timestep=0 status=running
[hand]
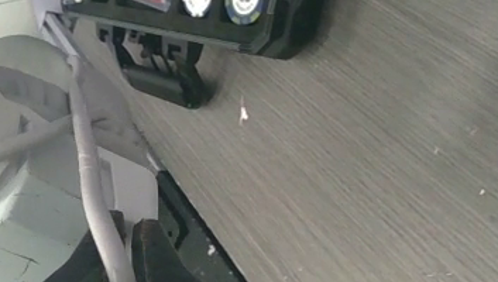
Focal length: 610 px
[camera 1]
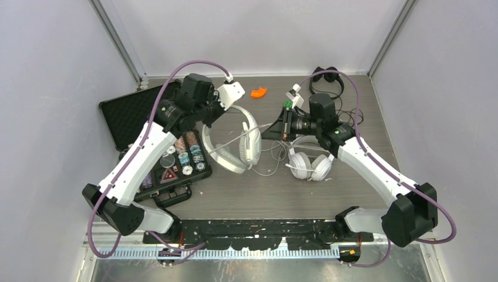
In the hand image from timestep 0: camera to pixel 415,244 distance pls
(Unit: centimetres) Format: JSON {"value_cm": 38.0}
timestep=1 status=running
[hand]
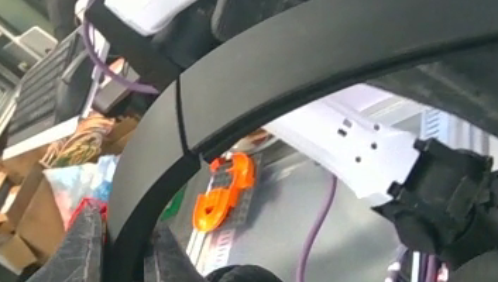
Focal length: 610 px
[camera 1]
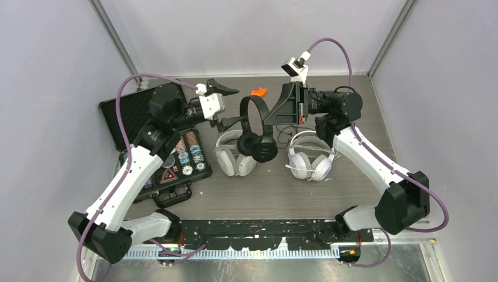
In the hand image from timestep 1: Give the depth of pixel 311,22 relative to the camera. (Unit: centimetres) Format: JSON {"value_cm": 11.1}
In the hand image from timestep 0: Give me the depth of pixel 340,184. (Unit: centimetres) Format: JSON {"value_cm": 42.3}
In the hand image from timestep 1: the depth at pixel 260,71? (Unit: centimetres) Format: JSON {"value_cm": 10.9}
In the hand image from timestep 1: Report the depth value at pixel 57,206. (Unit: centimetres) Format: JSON {"value_cm": 345.3}
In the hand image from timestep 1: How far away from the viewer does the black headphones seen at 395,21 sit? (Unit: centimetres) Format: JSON {"value_cm": 10.4}
